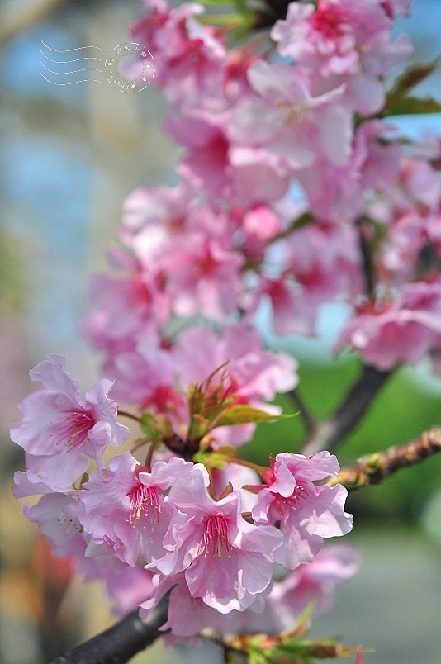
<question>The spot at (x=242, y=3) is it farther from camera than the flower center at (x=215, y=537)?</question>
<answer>Yes.</answer>
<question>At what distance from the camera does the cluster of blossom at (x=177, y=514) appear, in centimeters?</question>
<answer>25.8 cm.</answer>
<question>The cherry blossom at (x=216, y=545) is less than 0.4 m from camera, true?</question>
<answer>Yes.</answer>
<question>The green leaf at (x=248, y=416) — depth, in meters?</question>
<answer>0.290 m.</answer>
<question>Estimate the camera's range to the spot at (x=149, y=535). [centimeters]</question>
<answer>26.8 cm.</answer>
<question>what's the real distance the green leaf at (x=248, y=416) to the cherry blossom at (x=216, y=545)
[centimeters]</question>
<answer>4.0 cm.</answer>
